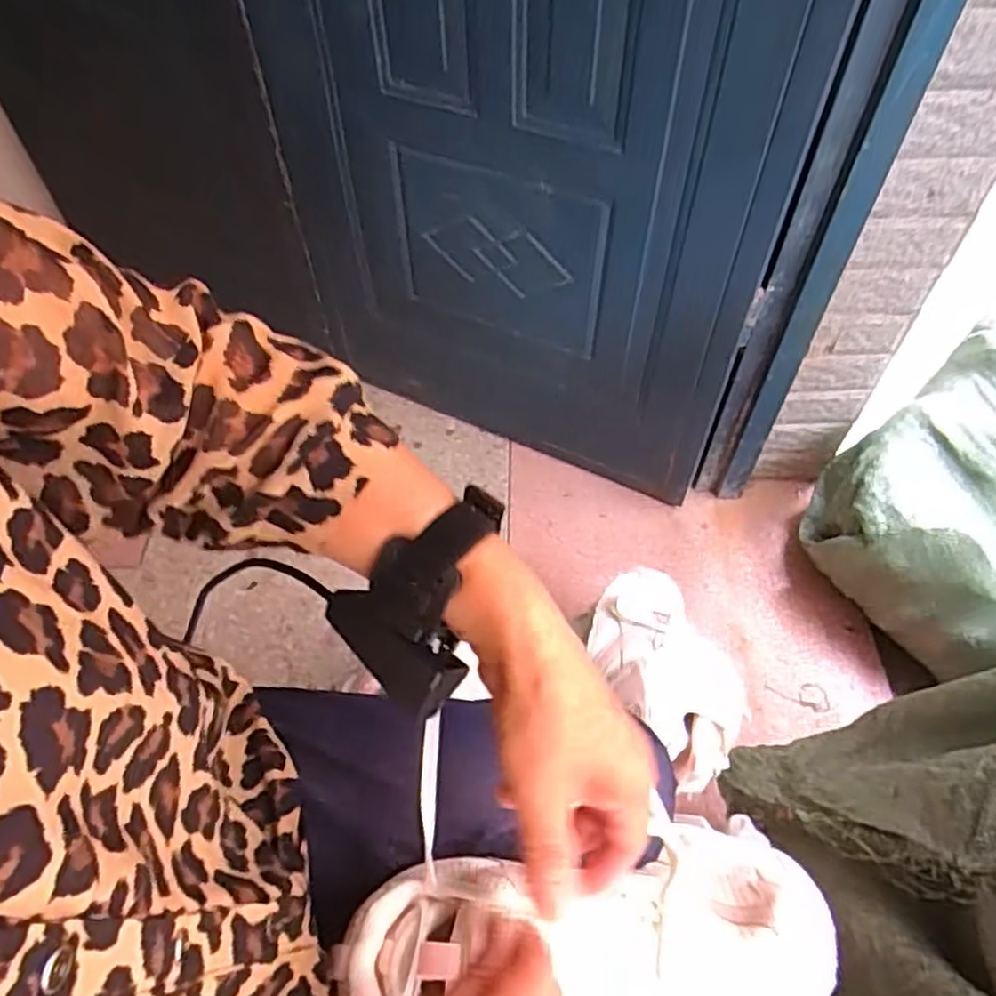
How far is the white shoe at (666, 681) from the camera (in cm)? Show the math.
Edges: (610, 582), (728, 763)
Physical size across the view ≈ 22.2 cm
Apparent size = sqrt((728 - 610)^2 + (763 - 582)^2) = 216 px
Focal length ≈ 710 px
Depth = focal length * physical size / apparent size = 710 * 22.2 / 216 = 73.0 cm
